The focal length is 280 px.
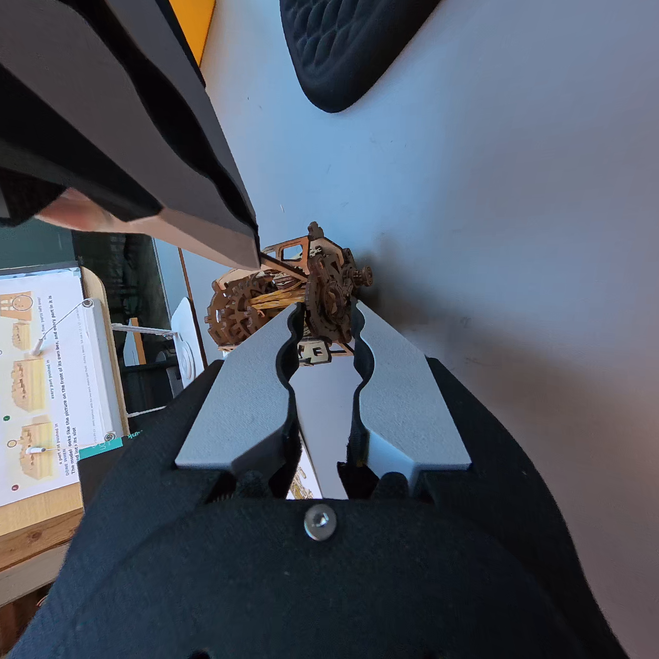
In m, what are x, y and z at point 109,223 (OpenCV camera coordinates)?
(-0.077, -0.037, 0.097)

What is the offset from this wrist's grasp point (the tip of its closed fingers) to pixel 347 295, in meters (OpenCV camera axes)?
(0.010, -0.004, 0.001)

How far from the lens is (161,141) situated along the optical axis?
2.94 inches

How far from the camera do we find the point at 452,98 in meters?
0.134

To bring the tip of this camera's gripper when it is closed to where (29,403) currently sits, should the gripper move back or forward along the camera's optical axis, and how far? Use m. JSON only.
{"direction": "forward", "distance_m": 0.209}

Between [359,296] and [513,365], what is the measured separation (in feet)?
0.328

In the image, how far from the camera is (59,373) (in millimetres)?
376

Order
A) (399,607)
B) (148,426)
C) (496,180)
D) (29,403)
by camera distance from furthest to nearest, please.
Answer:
(29,403), (496,180), (148,426), (399,607)

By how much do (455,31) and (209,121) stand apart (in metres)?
0.126

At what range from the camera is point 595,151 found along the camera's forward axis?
0.101 metres

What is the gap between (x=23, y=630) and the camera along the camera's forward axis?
2812 mm

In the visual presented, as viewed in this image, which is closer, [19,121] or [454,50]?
[19,121]

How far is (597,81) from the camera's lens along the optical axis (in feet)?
0.323

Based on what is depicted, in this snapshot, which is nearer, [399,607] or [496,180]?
[399,607]

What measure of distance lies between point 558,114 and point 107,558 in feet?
0.616

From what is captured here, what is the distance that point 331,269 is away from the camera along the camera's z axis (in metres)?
0.154

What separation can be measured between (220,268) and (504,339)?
1.140 ft

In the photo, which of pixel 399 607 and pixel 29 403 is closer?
pixel 399 607

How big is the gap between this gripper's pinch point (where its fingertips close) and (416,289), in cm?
5.3

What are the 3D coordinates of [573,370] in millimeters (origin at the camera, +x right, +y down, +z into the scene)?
(100, 17, 113)

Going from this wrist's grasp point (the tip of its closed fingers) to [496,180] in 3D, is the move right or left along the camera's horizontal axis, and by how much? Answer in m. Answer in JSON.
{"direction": "right", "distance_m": 0.076}

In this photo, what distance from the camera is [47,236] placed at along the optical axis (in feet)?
12.000

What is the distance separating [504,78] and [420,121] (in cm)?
3.9

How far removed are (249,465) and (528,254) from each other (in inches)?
5.30

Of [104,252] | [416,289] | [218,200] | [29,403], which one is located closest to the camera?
[218,200]

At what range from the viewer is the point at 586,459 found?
11.3 centimetres

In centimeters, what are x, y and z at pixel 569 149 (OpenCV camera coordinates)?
(9.2, -6.9, 10.6)
